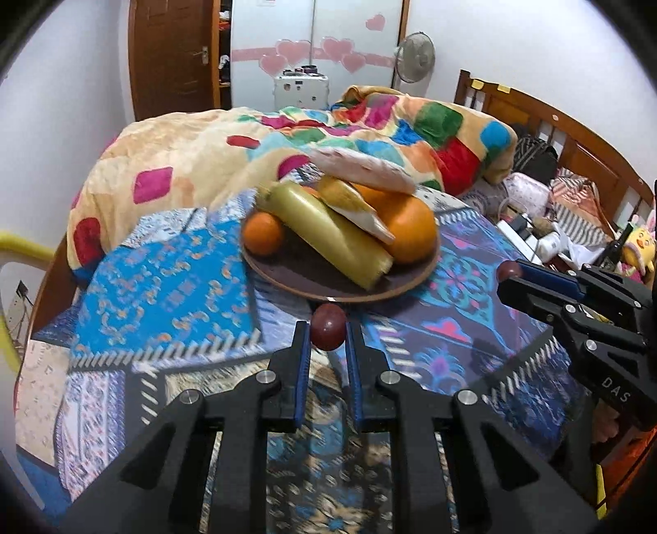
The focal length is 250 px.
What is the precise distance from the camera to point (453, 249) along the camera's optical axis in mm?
250

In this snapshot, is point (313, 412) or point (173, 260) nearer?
point (313, 412)

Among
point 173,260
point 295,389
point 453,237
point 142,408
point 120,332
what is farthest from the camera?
point 453,237

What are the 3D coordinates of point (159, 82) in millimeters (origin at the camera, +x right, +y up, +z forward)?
(-1574, 1691, 1470)

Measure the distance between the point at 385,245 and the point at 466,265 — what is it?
0.112 meters

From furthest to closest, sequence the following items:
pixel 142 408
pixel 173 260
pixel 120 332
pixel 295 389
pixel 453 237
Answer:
pixel 453 237 → pixel 173 260 → pixel 120 332 → pixel 142 408 → pixel 295 389

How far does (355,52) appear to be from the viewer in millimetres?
1480

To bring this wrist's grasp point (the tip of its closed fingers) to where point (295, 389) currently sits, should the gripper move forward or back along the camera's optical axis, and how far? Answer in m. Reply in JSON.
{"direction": "back", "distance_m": 0.054}

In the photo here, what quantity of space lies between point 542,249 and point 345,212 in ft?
2.291

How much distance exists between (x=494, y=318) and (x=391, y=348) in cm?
10.5

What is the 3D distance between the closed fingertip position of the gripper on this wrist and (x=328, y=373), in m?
0.041

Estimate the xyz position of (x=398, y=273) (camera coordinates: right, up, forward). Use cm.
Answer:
(5.7, -0.7, 20.5)

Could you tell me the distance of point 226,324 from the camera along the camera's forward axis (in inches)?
6.87

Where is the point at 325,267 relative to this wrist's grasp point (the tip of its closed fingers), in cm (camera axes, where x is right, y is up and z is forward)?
(-0.3, 3.2, 8.3)

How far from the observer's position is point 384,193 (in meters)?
0.212

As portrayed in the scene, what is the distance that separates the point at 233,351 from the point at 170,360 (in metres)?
0.051

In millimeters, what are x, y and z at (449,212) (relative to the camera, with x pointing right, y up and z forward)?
(160, 70, 304)

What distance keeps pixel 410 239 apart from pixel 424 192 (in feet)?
0.543

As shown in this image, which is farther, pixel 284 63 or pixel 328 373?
pixel 284 63

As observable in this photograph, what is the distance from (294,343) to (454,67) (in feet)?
6.419

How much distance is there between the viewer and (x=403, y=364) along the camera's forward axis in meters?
0.157

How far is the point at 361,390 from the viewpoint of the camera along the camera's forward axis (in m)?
0.074

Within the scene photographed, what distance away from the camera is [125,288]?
187 millimetres

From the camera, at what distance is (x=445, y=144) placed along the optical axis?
0.589 m

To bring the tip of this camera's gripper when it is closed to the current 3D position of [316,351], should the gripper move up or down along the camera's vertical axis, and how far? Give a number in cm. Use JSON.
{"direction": "down", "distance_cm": 2.4}

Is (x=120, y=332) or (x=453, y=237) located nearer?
(x=120, y=332)

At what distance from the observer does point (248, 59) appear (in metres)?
1.317
